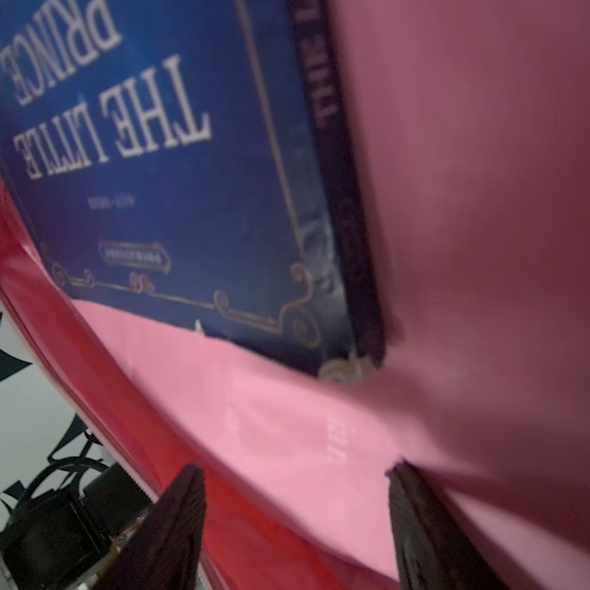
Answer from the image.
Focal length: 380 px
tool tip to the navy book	10 cm
